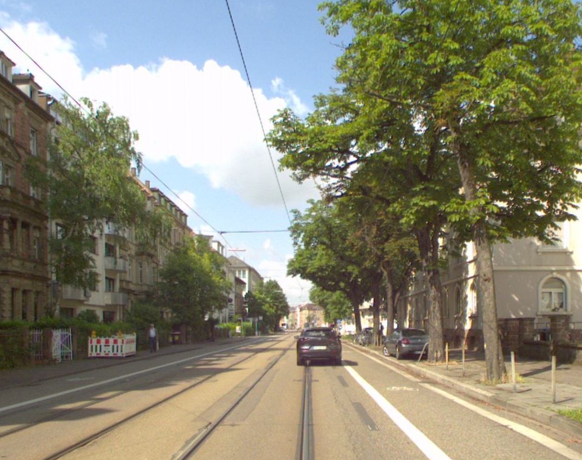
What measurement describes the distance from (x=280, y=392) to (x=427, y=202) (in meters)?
8.08

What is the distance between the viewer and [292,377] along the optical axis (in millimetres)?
16293

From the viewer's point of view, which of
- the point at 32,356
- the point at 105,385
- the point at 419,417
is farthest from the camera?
the point at 32,356

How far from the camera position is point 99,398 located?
11.8m

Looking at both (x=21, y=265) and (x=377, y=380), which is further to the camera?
(x=21, y=265)

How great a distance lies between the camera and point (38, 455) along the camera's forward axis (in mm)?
6343

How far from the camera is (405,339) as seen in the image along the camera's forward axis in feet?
80.0

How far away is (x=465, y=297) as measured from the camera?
30.5 m

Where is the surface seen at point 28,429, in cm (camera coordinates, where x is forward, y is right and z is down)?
(816, -410, 306)

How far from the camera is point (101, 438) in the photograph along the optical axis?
24.3 feet

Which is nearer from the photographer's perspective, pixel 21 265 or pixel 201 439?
pixel 201 439

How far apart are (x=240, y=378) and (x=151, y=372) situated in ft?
15.3

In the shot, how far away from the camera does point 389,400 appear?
1087 centimetres

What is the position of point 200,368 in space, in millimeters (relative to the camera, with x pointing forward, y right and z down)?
(20140, -3423, 5217)

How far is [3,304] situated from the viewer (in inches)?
1080

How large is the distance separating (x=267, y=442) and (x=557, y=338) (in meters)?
15.7

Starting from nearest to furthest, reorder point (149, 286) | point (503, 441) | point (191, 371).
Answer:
point (503, 441), point (191, 371), point (149, 286)

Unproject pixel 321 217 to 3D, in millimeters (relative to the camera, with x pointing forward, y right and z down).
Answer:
(35571, 2004, -635)

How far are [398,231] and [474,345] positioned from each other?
8214 millimetres

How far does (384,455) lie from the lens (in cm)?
614

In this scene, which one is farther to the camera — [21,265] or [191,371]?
[21,265]

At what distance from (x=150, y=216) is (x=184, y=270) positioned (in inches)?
894

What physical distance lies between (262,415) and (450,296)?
26.8 meters
